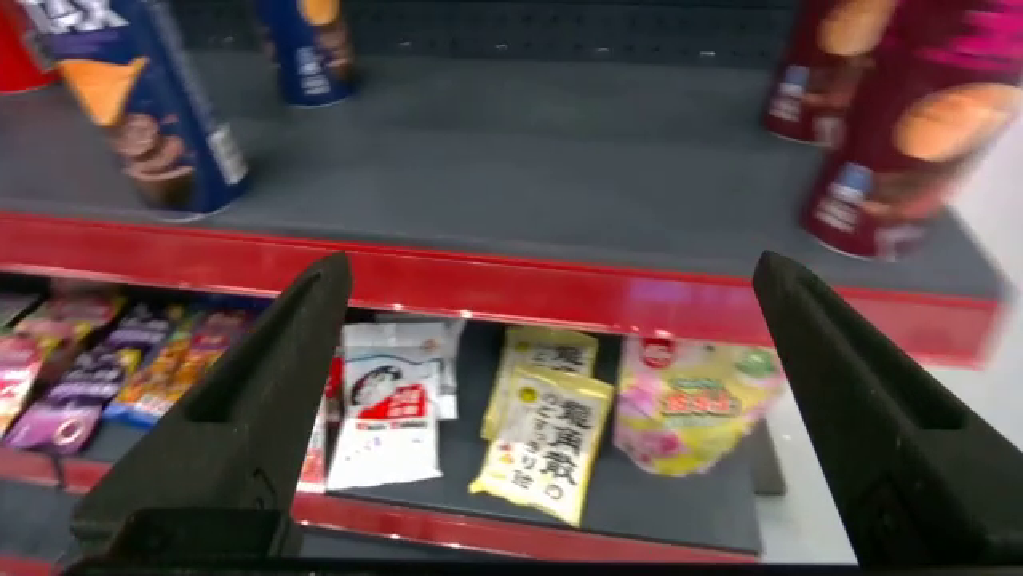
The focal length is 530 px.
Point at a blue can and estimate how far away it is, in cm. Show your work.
Location: (304, 31)
Edges: (271, 56), (348, 43)
Size in pixels = sqrt((348 - 271)^2 + (56 - 43)^2) = 78 px
Real size: about 6.4 cm
Depth = focal length * real size / size in pixels = 530 * 6.4 / 78 = 43.5 cm
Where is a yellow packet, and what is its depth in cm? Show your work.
Location: (541, 453)
Edges: (524, 504), (567, 373)
Size in pixels = sqrt((567 - 524)^2 + (504 - 373)^2) = 138 px
Real size: about 18.0 cm
Depth = focal length * real size / size in pixels = 530 * 18.0 / 138 = 69.1 cm
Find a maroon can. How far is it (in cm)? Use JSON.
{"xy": [935, 103], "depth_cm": 23.9}
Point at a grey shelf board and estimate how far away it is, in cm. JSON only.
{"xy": [598, 162], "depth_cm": 38.1}
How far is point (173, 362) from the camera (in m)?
0.746
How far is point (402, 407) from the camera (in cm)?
67.8
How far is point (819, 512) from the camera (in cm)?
116.9
